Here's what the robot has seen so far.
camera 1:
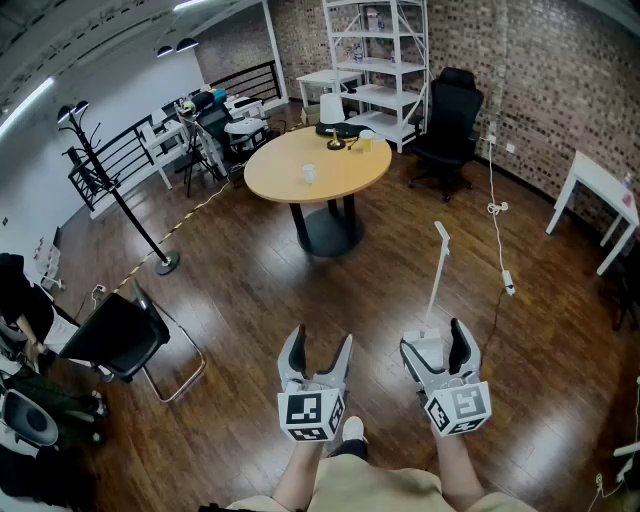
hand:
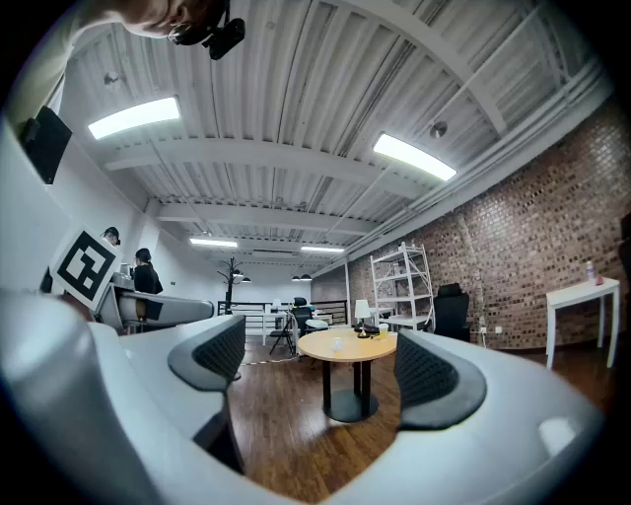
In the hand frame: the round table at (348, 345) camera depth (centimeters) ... 112
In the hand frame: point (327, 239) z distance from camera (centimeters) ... 481
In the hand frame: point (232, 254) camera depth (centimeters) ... 545
